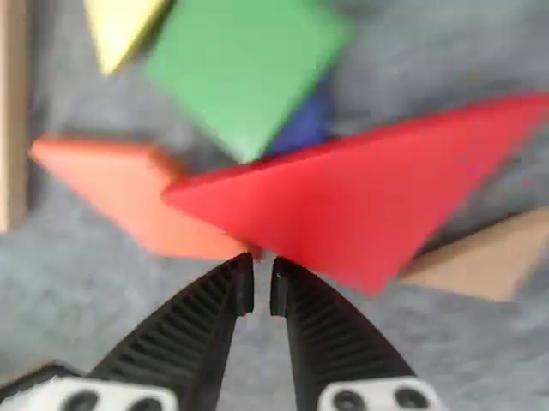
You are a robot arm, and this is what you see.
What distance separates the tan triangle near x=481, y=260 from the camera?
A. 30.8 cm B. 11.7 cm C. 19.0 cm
B
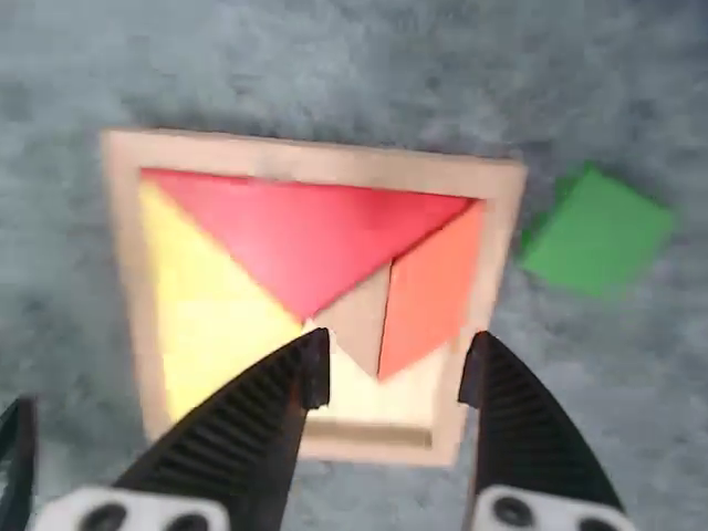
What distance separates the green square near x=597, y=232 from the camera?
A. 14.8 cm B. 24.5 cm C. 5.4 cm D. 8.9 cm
A
